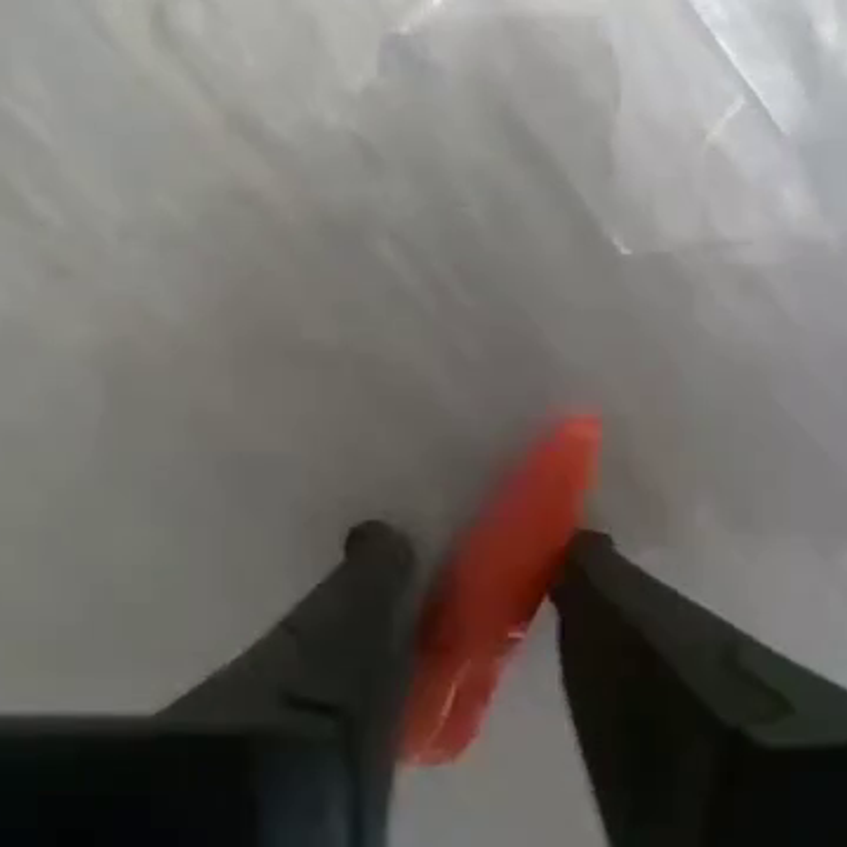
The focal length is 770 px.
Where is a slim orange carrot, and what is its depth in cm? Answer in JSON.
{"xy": [497, 577], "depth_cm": 9.7}
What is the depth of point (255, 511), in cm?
10.2
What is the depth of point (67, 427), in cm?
9.9
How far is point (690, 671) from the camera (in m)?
0.067
